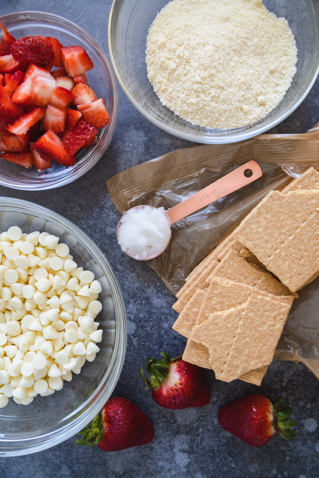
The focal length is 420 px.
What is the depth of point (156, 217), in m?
0.333
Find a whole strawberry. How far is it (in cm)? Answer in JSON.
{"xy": [256, 419], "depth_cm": 33.0}
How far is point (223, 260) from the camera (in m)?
0.316
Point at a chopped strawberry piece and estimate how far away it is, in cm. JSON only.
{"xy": [32, 49], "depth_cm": 30.0}
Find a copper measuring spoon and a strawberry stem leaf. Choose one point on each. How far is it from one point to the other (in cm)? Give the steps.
Copper measuring spoon: at (203, 197), depth ≈ 33.8 cm
Strawberry stem leaf: at (156, 371), depth ≈ 33.0 cm
Gap in the image plane ≈ 14.3 cm
Depth gap = 33.8 - 33.0 = 0.8 cm
Straight-line distance = √(gap in the image plane² + depth gap²) = √(14.3² + 0.8²) = 14.3 cm
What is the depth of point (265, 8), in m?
0.321
